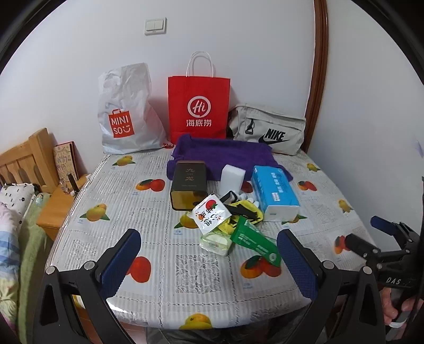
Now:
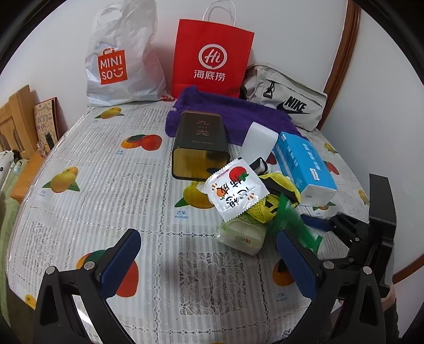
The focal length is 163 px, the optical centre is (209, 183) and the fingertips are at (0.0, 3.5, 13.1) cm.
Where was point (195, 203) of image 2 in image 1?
[187, 225]
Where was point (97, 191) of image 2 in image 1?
[122, 220]
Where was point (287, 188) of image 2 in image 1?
[252, 210]
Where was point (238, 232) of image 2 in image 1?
[212, 241]
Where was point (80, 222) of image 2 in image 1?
[112, 239]
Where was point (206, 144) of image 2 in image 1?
[191, 187]
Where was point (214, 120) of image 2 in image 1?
[199, 166]
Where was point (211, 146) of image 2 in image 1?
[194, 187]
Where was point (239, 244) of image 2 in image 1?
[212, 248]
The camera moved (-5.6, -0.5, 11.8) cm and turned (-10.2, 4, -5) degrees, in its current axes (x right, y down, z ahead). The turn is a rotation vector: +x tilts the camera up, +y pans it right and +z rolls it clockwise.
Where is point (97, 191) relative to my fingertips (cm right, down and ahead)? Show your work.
Match in image 1: (122, 220)
Lens distortion: too large to triangulate
Depth ≈ 20.4 cm
Right of the camera ≈ -16.9 cm
Down from the camera ≈ 1.2 cm
Offset = (right, down, depth) - fingertips = (-16.9, 1.2, 20.4) - (0.0, 3.5, 13.1) = (-16.9, -2.3, 7.3) cm
Is that point where the fingertips would close? no
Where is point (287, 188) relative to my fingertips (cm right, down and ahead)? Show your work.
Match in image 1: (252, 210)
Lens distortion: too large to triangulate
Depth ≈ 22.9 cm
Right of the camera ≈ 12.0 cm
Down from the camera ≈ 0.7 cm
Offset = (right, down, depth) - fingertips = (12.0, 0.7, 22.9) - (0.0, 3.5, 13.1) = (12.0, -2.8, 9.8) cm
Is that point where the fingertips would close? no
